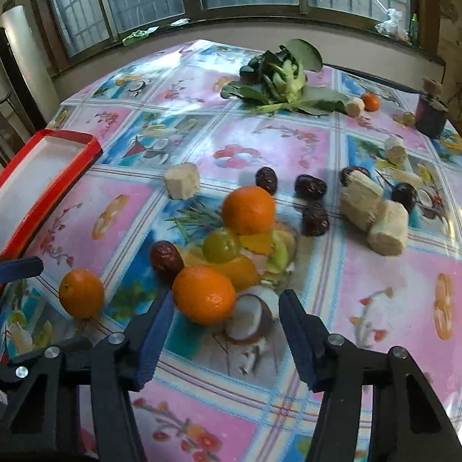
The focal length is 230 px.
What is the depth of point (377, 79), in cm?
32.9
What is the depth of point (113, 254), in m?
0.162
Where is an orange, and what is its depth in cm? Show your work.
Position in the image: (204, 293)
Edges: (174, 280), (232, 309)
Apparent size = √((232 - 174)² + (309 - 280)²) = 65 px
Actual size ≈ 3.3 cm
Depth = focal length × actual size / apparent size = 230 × 3.3 / 65 = 11.7 cm
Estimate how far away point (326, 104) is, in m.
0.238
